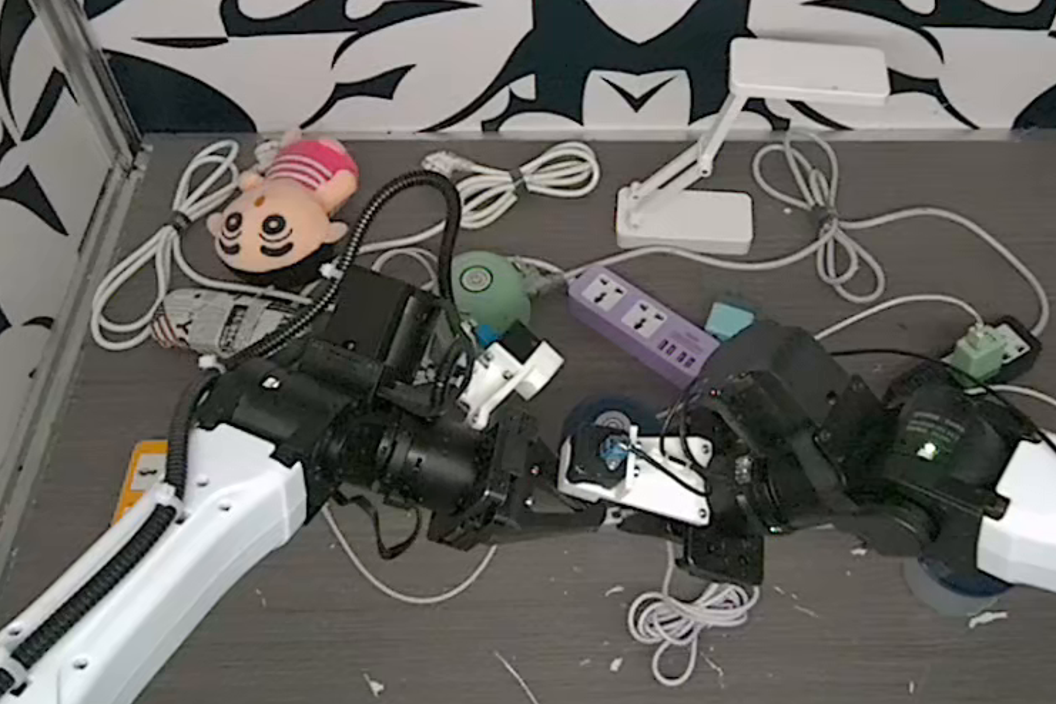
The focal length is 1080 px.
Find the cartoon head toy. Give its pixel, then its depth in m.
(294, 193), 1.068 m
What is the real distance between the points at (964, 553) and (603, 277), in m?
0.585
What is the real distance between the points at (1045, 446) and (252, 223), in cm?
75.6
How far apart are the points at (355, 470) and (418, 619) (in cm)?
34.1
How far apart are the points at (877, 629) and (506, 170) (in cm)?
58.2
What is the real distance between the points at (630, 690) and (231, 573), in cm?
43.9
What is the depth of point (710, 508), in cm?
64.5
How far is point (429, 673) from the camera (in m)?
0.860
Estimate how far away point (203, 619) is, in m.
0.515
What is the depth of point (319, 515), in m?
0.569
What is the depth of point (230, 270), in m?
1.051
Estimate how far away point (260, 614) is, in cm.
89.1
